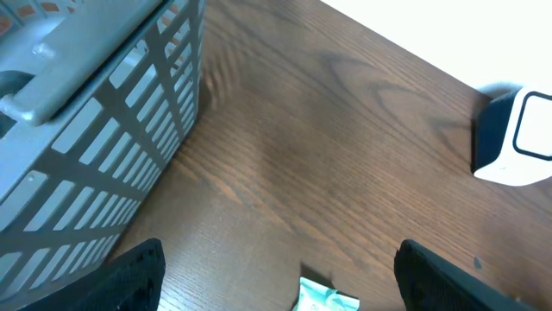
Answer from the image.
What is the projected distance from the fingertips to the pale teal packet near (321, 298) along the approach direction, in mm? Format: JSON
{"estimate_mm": 140}
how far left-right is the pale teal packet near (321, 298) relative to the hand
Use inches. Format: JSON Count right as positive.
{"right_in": 1.9}
